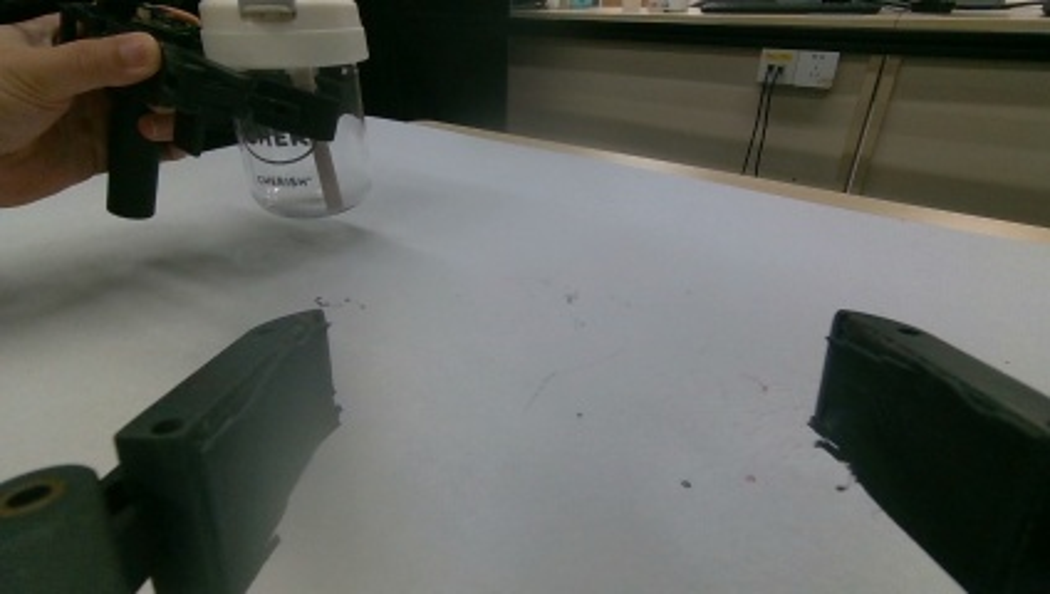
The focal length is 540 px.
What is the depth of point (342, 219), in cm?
38.1
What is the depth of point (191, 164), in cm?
50.1
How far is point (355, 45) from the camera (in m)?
0.291
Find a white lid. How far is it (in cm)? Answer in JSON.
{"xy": [261, 33], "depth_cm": 26.2}
